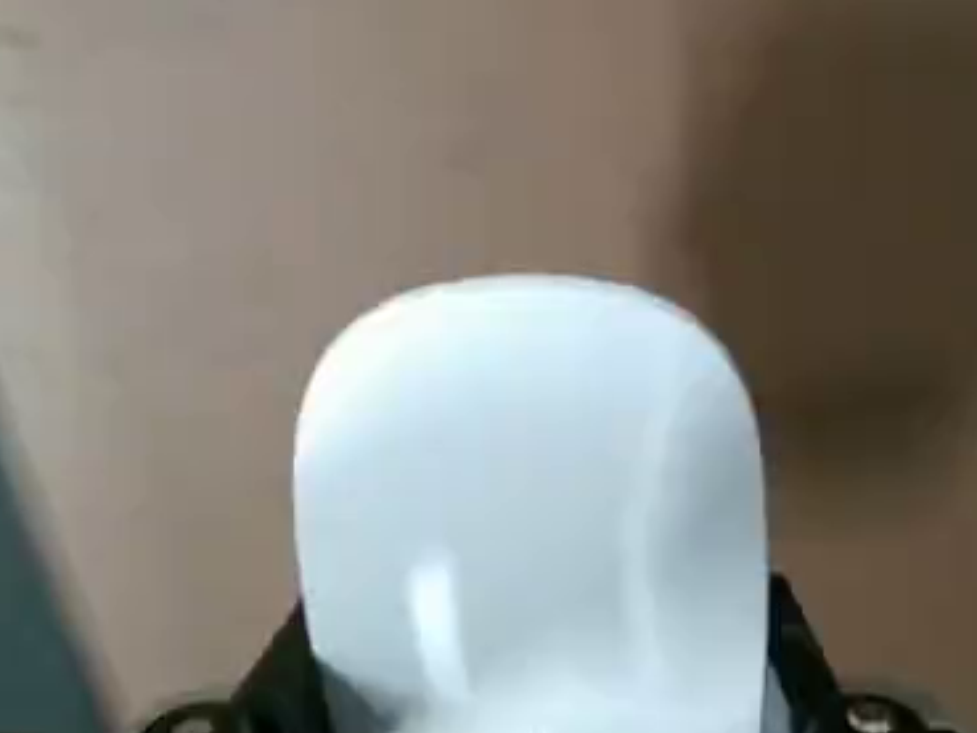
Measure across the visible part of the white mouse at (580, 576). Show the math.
Real size ≈ 5.7 cm
Edges: (303, 576), (766, 576)
Apparent size = 766 - 303 = 463 px
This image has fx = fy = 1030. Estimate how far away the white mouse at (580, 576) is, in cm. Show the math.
Depth = focal length * real size / apparent size = 1030 * 5.7 / 463 = 12.7 cm
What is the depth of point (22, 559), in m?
0.220
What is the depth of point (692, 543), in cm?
12.4
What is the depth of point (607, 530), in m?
0.123
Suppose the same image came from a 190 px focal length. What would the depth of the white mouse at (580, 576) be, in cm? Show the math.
Depth = focal length * real size / apparent size = 190 * 5.7 / 463 = 2.3 cm
